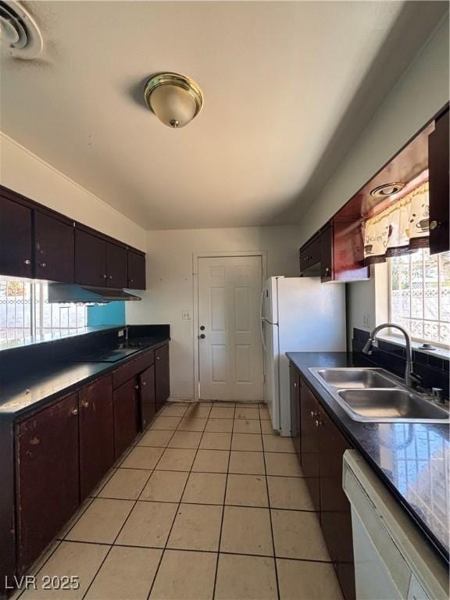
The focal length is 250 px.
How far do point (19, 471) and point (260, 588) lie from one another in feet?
4.31

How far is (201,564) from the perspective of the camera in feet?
4.43

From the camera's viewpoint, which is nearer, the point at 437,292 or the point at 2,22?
the point at 2,22

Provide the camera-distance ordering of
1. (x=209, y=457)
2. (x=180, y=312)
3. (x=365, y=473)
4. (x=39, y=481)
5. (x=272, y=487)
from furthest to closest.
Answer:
(x=180, y=312)
(x=209, y=457)
(x=272, y=487)
(x=39, y=481)
(x=365, y=473)

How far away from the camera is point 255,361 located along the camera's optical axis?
11.5ft

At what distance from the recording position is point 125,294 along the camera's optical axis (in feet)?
9.16

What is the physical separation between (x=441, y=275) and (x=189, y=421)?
2726 mm

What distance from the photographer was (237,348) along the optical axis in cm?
351

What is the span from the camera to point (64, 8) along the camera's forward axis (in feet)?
2.83

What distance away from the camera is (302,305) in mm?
2566

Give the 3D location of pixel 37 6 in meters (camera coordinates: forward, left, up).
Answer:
(0.86, 0.64, 1.00)

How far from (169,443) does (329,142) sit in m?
2.84

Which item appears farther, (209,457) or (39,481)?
(209,457)

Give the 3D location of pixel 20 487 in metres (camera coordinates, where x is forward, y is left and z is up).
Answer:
(1.22, 0.99, -0.91)

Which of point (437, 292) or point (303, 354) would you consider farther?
point (303, 354)

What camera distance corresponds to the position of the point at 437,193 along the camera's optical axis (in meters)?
0.92

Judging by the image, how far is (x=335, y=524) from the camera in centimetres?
121

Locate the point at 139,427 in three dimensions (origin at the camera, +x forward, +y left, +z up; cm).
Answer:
(255, 87, -130)

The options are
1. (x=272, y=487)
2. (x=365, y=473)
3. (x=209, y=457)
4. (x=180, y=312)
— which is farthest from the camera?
(x=180, y=312)

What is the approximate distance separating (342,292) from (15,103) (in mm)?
2738

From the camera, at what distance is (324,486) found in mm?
1372

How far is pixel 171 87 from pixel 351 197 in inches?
48.7

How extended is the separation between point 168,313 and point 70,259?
5.53 feet
